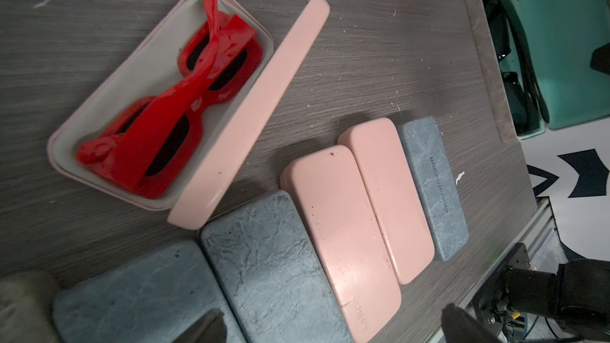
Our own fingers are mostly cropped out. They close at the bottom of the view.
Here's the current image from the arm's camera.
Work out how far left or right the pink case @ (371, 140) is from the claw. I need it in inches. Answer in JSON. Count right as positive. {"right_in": 1.6}
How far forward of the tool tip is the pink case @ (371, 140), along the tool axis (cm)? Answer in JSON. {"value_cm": 16.8}
